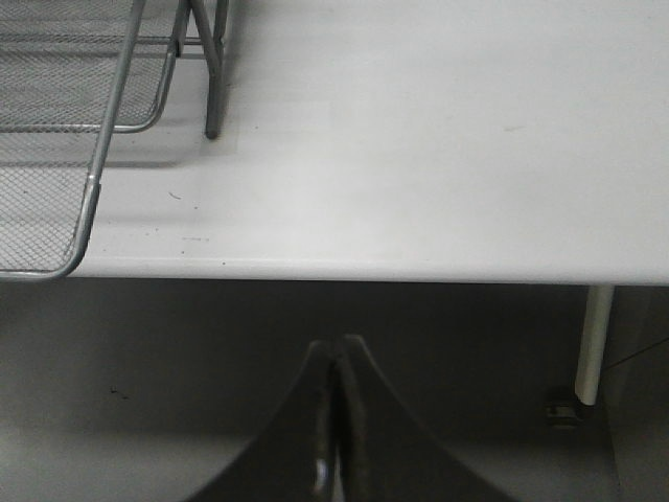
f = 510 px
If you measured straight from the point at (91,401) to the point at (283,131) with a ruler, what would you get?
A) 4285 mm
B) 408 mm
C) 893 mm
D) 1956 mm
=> C
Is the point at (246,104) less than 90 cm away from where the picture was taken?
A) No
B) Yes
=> B
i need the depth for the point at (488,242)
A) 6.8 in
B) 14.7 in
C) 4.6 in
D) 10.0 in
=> B
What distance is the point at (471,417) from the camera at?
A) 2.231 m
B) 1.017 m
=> B
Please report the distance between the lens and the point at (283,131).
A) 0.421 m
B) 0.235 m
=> A
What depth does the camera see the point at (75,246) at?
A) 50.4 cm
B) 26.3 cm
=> B
